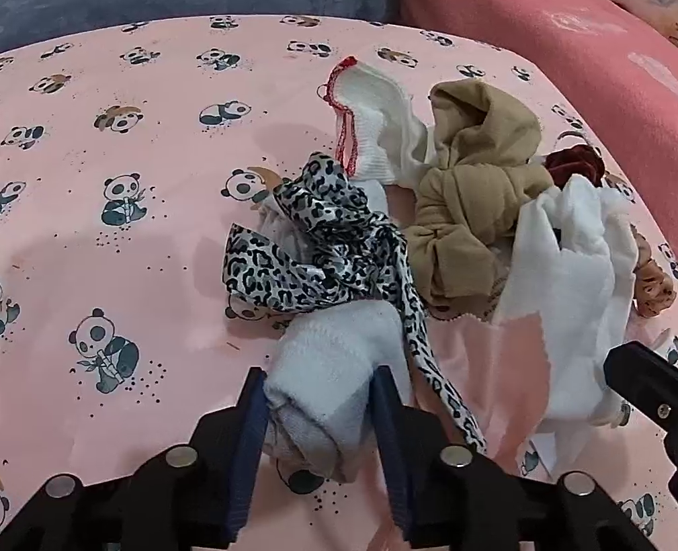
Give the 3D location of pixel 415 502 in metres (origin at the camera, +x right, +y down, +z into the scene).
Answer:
(0.015, 0.042, 0.068)

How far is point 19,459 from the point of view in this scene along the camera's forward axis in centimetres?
11.7

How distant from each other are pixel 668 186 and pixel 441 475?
0.487 meters

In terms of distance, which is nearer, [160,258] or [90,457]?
[90,457]

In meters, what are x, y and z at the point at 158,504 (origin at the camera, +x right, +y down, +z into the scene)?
(-0.032, 0.041, 0.061)

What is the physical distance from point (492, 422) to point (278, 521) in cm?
8.3

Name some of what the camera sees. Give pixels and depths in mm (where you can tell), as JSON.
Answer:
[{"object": "rolled pale grey sock", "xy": [333, 365], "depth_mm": 109}, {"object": "panda-print table", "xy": [44, 271], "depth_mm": 162}, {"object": "leopard-print band", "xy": [320, 247]}]

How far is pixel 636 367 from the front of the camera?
125 millimetres

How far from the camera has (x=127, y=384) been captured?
0.475ft

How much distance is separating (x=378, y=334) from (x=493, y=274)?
6.9 centimetres

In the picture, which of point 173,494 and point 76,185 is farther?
point 76,185

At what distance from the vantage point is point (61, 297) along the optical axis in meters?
0.157

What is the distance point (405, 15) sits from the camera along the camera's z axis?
605 mm

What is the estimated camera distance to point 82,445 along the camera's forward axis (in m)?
0.128

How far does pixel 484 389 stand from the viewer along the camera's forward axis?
129 mm

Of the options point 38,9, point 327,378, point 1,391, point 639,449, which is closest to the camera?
point 327,378

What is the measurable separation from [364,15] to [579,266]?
0.627 m

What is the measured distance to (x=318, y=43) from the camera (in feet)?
0.996
